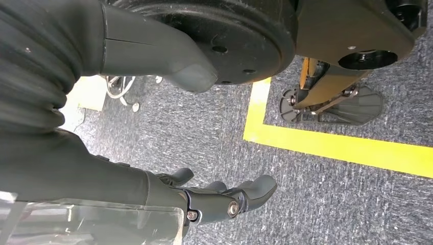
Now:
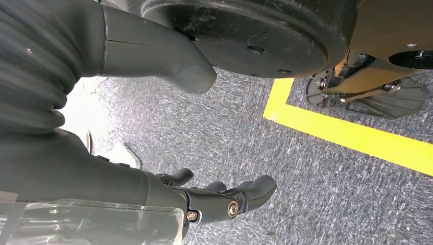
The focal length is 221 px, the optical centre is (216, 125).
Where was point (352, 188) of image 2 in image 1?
[337, 196]
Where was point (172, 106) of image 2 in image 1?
[153, 140]
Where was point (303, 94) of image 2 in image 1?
[277, 113]
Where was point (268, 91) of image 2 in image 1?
[244, 114]
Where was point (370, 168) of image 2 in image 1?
[350, 174]
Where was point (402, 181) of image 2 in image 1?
[380, 182]
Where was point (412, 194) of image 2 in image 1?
[392, 193]
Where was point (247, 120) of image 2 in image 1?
[228, 145]
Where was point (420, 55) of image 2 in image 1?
[363, 58]
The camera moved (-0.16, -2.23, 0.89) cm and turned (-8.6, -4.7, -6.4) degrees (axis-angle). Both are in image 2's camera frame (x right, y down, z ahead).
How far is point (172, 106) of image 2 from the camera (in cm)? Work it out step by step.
In image 1: (153, 140)
Lens distortion: small
Corrected for the turn = (153, 140) rotated by (8.6, 4.7, 6.4) degrees = (173, 101)
Shift in y = 101 - 106 = -5 px, too small to triangulate
Estimated depth ≈ 100.4 cm
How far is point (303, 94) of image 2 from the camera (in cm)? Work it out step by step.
In image 1: (277, 113)
Lens distortion: small
Corrected for the turn = (277, 113) rotated by (8.6, 4.7, 6.4) degrees = (301, 87)
Shift in y = 87 - 94 = -7 px, too small to triangulate
Estimated depth ≈ 61.6 cm
